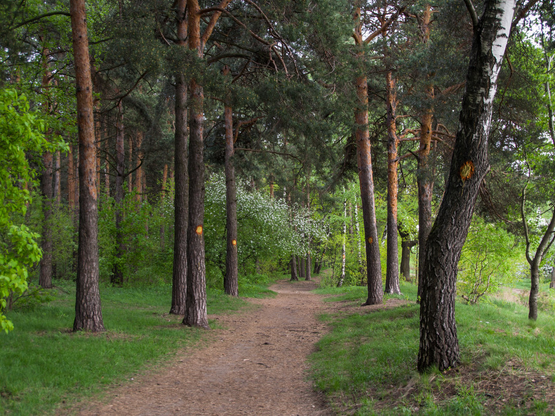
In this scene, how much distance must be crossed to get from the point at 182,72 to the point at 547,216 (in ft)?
43.4

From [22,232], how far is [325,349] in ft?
19.6

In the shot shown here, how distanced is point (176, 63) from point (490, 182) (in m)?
9.26

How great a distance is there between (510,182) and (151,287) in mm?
14580

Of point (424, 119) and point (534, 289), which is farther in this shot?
point (424, 119)

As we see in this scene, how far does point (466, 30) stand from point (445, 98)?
183cm

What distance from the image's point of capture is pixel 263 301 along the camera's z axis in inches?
655

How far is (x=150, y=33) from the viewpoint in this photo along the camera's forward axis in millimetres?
8579

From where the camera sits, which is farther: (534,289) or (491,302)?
(491,302)

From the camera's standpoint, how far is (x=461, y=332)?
659 centimetres

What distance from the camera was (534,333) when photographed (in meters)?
6.90

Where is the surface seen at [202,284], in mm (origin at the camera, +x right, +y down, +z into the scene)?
(-1834, 1863, 9459)

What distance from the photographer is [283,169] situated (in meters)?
20.0

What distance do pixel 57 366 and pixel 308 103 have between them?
720 cm

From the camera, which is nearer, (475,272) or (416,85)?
(416,85)

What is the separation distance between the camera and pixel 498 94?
9.73 meters

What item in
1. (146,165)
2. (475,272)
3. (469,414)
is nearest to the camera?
(469,414)

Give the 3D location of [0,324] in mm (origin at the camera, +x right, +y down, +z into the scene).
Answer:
(-2845, 1198, 3924)

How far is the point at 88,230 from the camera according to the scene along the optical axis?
25.2 ft

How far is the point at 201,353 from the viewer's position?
25.2 feet

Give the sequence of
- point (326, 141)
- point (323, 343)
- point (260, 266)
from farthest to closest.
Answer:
point (260, 266) → point (326, 141) → point (323, 343)

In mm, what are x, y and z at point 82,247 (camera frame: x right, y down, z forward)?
(-3861, 780, 7635)

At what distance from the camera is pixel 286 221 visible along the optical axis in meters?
22.8
